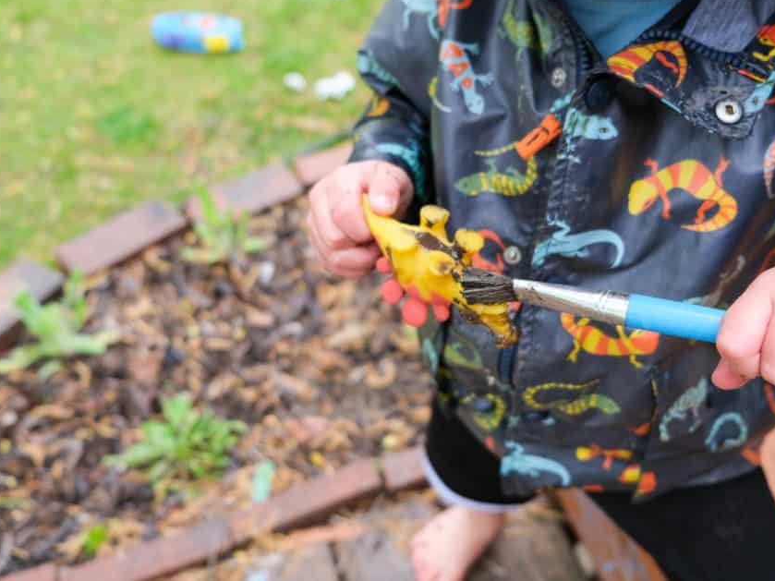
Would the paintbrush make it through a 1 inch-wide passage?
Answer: yep
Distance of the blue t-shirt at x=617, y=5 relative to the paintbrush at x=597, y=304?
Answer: about 8 inches
